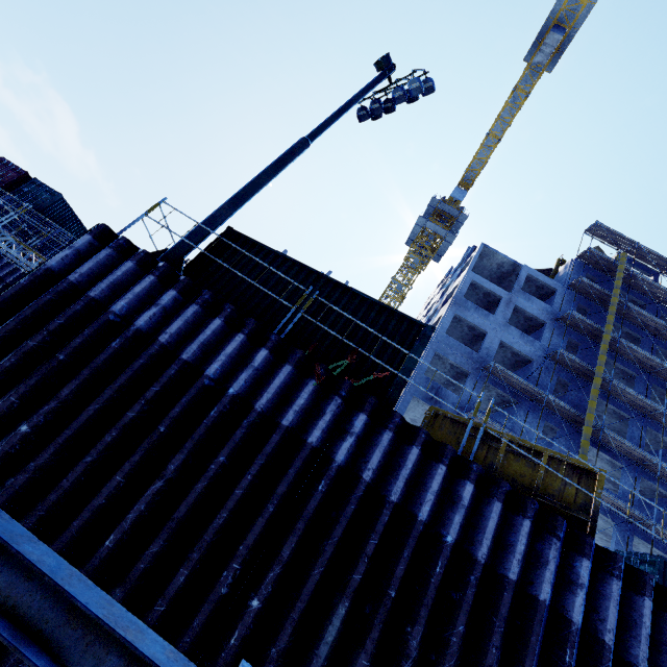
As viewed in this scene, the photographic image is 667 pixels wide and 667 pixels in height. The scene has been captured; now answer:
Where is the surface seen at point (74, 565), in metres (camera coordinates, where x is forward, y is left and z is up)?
(4.27, 3.32, -2.97)

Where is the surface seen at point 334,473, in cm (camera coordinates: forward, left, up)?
(508, -1, -213)

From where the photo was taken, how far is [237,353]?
5738mm

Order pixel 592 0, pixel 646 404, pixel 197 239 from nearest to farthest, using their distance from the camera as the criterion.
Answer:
1. pixel 197 239
2. pixel 646 404
3. pixel 592 0

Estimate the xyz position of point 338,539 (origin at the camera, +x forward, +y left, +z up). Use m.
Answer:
(4.71, -0.07, -2.91)

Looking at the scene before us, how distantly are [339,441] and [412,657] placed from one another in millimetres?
2802

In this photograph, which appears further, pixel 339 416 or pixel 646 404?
pixel 646 404

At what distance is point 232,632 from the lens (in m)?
4.13

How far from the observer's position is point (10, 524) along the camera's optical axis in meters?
2.61

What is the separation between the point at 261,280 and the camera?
8.23m

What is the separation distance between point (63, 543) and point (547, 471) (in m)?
8.41

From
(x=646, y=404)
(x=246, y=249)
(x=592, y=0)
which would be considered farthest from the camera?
(x=592, y=0)

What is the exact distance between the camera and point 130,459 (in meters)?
4.75

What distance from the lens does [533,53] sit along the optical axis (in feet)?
119

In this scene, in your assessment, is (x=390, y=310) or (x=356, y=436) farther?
(x=390, y=310)

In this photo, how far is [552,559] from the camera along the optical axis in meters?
5.04

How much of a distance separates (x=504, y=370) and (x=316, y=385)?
826 inches

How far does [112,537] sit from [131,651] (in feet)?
8.19

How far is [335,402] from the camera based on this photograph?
5555mm

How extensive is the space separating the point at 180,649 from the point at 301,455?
258 cm

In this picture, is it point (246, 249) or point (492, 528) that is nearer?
point (492, 528)

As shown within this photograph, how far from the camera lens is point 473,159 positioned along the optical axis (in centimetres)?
4703

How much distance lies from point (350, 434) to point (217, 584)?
2.62m
